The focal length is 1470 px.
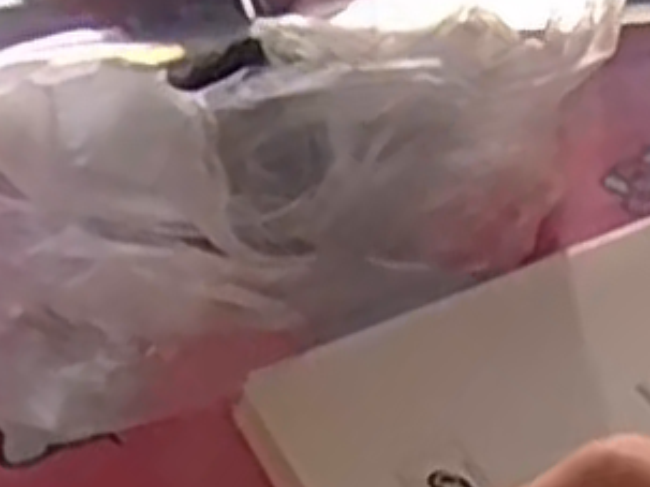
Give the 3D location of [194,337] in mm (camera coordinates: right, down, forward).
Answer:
(-52, 38, 600)

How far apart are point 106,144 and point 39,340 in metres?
0.10

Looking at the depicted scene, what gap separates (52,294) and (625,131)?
0.31 metres

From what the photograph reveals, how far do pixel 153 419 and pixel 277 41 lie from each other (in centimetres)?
19.7

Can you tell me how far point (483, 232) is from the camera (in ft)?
2.27

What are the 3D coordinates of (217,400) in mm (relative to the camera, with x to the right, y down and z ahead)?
(-43, 64, 612)

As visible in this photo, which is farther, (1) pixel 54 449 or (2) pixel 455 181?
(2) pixel 455 181

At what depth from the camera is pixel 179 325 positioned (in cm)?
59.9

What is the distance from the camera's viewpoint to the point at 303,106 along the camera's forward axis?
623 mm

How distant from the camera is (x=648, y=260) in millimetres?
629

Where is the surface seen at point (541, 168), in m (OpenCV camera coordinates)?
(0.106, -0.037, 0.714)

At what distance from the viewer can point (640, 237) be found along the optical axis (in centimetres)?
63.7

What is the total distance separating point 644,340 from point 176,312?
0.622ft

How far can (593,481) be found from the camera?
0.33 metres

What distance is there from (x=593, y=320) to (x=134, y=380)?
0.19 m

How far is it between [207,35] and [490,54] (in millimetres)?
232

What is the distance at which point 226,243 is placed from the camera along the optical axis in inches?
24.26

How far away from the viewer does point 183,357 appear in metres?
0.60

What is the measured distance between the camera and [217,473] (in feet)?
1.95
